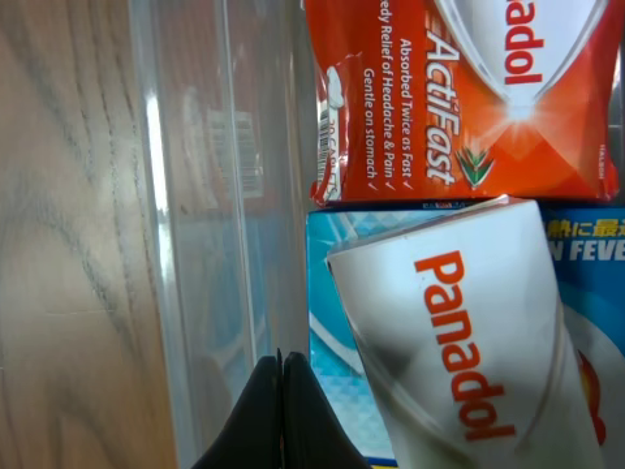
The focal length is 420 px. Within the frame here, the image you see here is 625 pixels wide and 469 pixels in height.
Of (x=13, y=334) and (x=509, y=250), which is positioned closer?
(x=509, y=250)

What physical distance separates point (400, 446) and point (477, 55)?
10.5 centimetres

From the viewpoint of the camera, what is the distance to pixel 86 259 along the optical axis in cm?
18.2

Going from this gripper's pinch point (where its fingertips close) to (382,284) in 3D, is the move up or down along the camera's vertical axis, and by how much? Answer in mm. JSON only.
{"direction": "up", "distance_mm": 22}

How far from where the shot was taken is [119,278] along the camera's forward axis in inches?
7.14

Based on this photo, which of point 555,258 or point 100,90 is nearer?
point 555,258

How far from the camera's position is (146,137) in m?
0.17

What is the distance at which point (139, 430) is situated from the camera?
0.19m

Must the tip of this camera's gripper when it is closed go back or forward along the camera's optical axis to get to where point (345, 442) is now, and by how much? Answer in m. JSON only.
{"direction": "back", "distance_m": 0.035}

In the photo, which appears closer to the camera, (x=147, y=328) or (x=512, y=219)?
(x=512, y=219)

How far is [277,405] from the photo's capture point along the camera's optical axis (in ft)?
0.23

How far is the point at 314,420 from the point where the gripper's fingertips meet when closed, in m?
0.03

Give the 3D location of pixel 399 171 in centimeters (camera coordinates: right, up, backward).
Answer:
(2.4, 1.8, -12.2)

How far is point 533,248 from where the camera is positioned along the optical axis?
0.338ft

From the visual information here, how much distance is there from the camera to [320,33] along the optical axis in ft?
0.40

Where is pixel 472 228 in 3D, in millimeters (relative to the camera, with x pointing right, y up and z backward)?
(38, 1, -105)

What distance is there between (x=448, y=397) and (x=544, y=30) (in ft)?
0.32

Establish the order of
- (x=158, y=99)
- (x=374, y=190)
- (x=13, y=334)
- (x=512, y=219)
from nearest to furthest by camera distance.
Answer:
(x=512, y=219) → (x=374, y=190) → (x=158, y=99) → (x=13, y=334)

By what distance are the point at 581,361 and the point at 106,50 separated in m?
0.20

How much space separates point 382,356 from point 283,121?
9.5 centimetres

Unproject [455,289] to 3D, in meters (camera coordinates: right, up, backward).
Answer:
(0.035, -0.013, -0.106)

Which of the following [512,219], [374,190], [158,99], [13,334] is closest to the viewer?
[512,219]

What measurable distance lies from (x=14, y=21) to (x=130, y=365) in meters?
0.16

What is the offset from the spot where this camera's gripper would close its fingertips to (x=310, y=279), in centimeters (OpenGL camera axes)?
(0.6, 2.0, -4.5)

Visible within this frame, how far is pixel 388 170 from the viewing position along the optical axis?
12.2 centimetres

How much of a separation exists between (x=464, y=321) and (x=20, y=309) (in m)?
0.20

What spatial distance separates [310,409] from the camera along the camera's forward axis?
0.223ft
